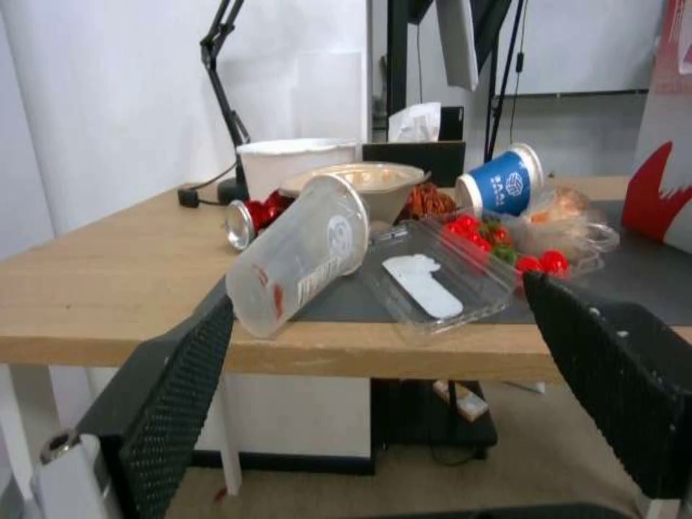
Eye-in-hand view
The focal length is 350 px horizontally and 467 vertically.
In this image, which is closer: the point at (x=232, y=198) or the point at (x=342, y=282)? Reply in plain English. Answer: That's the point at (x=342, y=282).
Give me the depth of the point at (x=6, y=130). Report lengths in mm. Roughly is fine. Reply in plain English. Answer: Close to 816 millimeters.
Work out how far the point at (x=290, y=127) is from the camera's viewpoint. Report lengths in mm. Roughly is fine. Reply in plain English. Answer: It's 856 millimeters away.
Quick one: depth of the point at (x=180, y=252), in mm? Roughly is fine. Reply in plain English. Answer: Depth: 474 millimeters.
